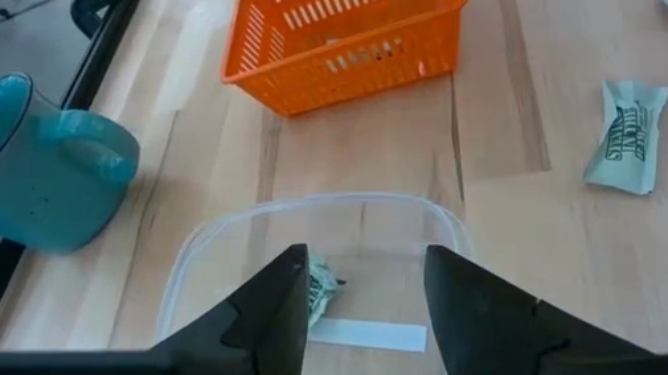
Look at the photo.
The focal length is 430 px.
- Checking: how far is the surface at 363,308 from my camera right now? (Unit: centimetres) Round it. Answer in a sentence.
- The surface at 363,308 has a depth from the camera of 22cm.
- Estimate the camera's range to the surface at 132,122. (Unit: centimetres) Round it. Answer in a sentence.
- Relative to the camera, the surface at 132,122 sits at a depth of 39cm.
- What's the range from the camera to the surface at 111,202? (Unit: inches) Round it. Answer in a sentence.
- The estimated depth of the surface at 111,202 from the camera is 13in.
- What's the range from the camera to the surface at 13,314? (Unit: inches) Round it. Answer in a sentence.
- The surface at 13,314 lies at roughly 13in from the camera.
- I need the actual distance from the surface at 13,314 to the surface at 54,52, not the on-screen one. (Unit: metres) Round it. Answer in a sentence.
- From the surface at 13,314 to the surface at 54,52 it is 2.57m.
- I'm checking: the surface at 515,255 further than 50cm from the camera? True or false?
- false
